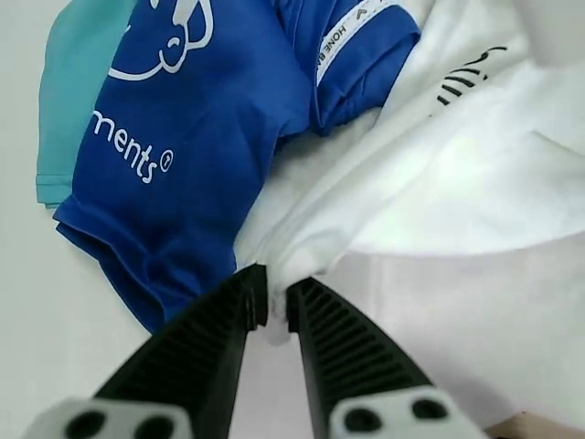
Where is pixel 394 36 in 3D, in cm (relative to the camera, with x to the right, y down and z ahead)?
(4.8, -8.7, 19.8)

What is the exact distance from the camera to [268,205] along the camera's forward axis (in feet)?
0.80

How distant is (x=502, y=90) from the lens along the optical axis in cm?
17.1

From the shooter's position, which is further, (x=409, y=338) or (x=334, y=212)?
(x=409, y=338)

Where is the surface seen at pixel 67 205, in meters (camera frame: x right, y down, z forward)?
(-0.147, -0.009, 0.270)

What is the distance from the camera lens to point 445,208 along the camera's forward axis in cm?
17.9

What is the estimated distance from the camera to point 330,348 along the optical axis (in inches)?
3.82

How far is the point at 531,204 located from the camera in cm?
17.8

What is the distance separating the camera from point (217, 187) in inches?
7.91

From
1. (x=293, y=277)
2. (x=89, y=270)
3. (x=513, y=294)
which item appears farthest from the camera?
(x=89, y=270)

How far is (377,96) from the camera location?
8.20 inches

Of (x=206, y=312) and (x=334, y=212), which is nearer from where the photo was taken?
(x=206, y=312)

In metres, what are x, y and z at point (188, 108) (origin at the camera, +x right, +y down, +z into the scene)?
(-0.052, -0.055, 0.206)

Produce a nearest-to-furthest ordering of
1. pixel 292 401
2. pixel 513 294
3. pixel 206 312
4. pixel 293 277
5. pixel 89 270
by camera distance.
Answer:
pixel 206 312, pixel 293 277, pixel 513 294, pixel 292 401, pixel 89 270

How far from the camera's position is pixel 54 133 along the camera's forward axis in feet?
0.90

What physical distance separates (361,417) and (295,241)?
78 millimetres

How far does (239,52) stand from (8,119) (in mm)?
254

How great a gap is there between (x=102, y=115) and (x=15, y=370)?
233 mm

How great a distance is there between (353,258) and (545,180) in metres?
0.10

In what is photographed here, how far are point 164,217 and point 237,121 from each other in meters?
0.07

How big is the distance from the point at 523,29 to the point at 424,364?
0.17 metres

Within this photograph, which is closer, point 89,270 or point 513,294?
point 513,294

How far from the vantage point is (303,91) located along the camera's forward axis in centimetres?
19.0
